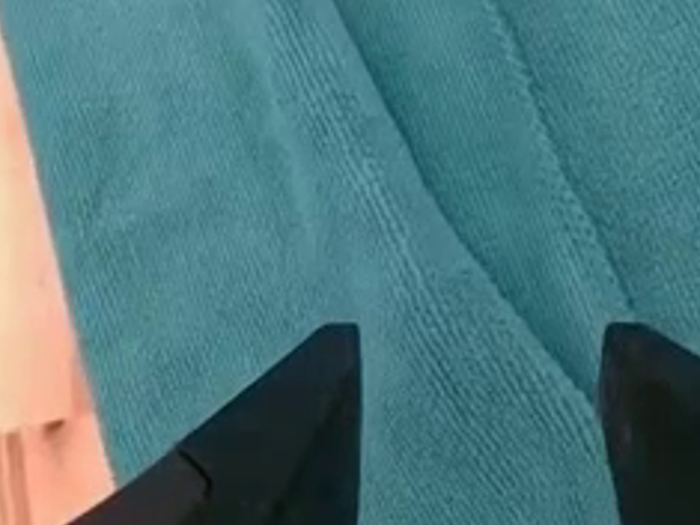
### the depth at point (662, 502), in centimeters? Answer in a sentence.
Looking through the camera, point (662, 502) is about 8.7cm away.

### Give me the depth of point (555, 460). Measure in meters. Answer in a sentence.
Measured from the camera, point (555, 460) is 0.148m away.

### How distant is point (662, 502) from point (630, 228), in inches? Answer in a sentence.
Between point (630, 228) and point (662, 502), the distance is 2.8in.

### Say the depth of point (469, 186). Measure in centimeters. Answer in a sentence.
Point (469, 186) appears at a camera distance of 16.2cm.

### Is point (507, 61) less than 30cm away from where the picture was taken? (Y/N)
Y

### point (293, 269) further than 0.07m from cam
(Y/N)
Y

